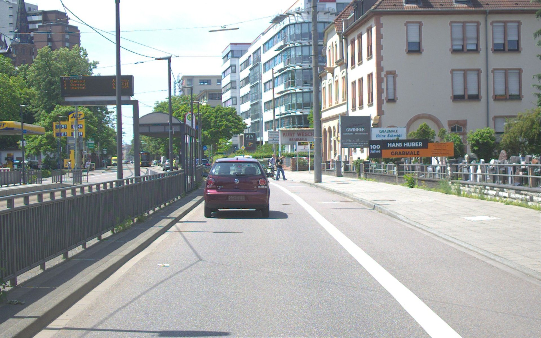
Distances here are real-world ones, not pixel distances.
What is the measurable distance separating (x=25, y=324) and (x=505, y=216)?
15.8 metres

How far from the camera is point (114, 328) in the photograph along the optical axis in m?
8.17

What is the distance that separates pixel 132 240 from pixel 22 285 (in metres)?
5.67

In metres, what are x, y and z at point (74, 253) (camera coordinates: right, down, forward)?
(-2.64, 1.19, 13.13)

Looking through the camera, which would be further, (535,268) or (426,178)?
(426,178)

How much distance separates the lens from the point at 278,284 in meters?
11.0

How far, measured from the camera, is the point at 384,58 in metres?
67.6

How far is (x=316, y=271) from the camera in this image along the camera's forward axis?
12.3 meters

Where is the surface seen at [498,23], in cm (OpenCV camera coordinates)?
(1610, -990, 6749)

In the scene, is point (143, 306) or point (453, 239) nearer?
point (143, 306)

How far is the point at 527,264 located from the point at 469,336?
544 cm

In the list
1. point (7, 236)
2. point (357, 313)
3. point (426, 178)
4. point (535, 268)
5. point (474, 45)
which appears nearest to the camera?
point (357, 313)

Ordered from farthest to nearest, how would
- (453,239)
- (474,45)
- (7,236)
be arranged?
(474,45), (453,239), (7,236)

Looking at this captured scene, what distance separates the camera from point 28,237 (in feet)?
35.1

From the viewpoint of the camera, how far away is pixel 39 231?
36.7ft

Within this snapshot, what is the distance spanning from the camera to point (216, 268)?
12.6 m

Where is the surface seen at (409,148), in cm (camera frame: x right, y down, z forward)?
(788, -93, 5412)

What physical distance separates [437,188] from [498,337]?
28379 millimetres

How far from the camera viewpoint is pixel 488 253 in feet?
48.0

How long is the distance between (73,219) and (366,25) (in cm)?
6166

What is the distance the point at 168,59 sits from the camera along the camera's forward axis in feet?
103

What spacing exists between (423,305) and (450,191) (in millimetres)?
24269

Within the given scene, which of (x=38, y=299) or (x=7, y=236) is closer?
(x=38, y=299)
